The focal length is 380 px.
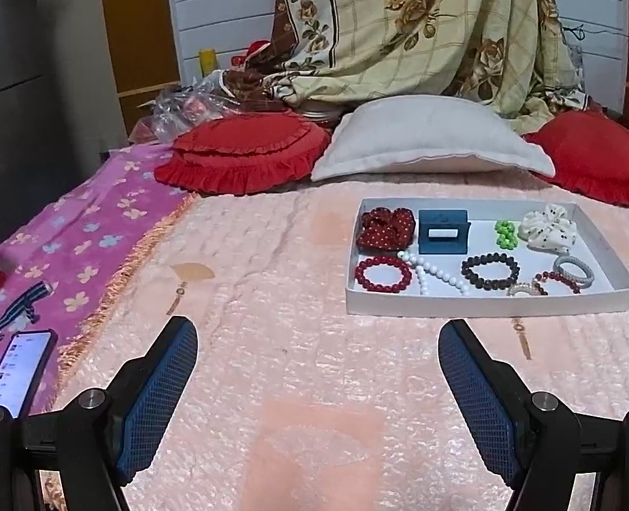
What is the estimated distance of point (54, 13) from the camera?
120.5 cm

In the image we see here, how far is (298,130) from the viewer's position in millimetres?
688

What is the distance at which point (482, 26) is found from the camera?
35.68 inches

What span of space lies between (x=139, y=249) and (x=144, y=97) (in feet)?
3.754

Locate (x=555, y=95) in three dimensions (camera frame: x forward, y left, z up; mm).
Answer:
(973, -793, 511)

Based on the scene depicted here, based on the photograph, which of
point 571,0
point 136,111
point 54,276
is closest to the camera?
point 54,276

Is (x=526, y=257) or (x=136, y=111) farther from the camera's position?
(x=136, y=111)

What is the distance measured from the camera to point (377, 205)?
53.6 cm

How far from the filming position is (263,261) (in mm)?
482

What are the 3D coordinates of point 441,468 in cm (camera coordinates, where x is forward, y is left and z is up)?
(23.6, -9.3, -15.9)

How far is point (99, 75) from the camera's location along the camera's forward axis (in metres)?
1.358

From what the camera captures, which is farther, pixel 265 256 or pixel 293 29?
pixel 293 29

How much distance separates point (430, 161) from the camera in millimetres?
603

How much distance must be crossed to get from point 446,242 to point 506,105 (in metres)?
0.849

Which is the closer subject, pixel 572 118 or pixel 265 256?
pixel 265 256

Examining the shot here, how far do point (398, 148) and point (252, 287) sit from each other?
0.354m

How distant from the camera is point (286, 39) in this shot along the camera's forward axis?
1.060m

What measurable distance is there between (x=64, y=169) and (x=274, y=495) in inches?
68.16

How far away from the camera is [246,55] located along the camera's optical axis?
124.9cm

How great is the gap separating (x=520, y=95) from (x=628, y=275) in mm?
898

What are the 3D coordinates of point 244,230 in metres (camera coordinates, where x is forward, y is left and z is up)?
(0.552, 0.104, 0.036)

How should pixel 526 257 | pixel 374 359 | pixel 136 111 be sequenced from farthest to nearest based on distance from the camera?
pixel 136 111, pixel 526 257, pixel 374 359

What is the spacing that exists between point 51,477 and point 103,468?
294mm
